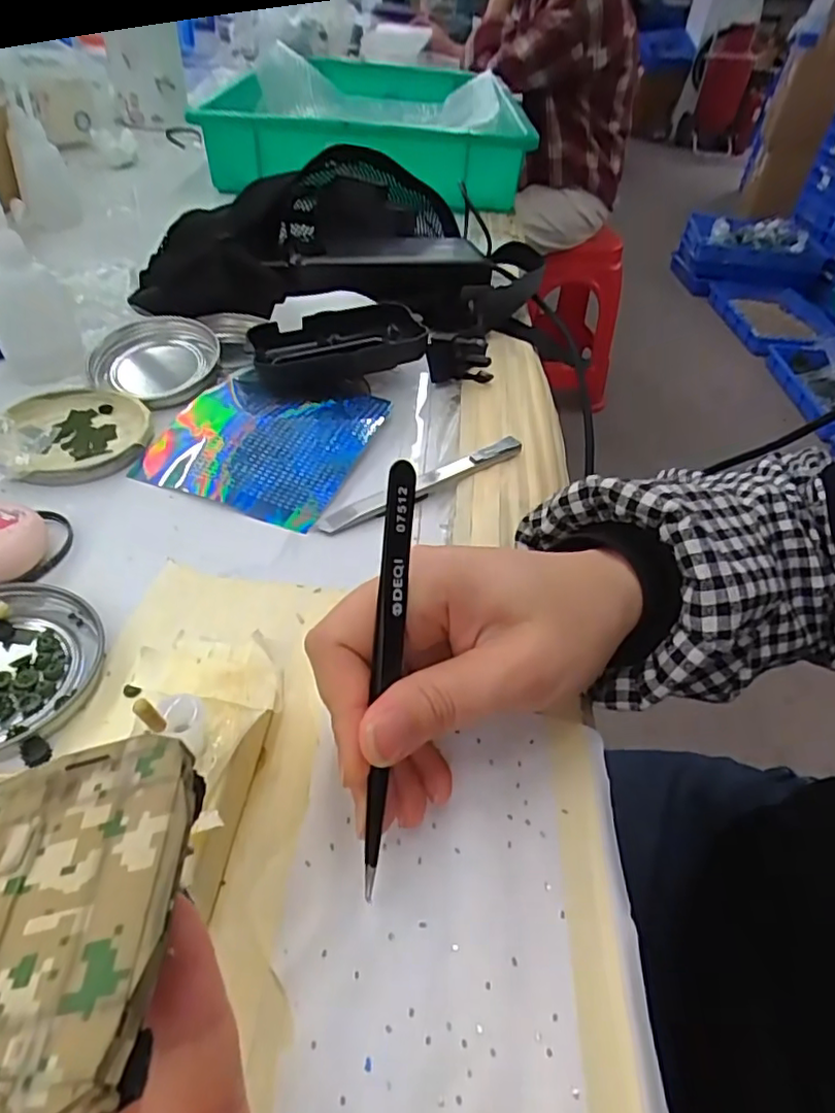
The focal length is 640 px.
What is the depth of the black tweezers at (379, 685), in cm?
19.7
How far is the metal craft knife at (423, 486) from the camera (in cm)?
34.1
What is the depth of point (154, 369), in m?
0.387
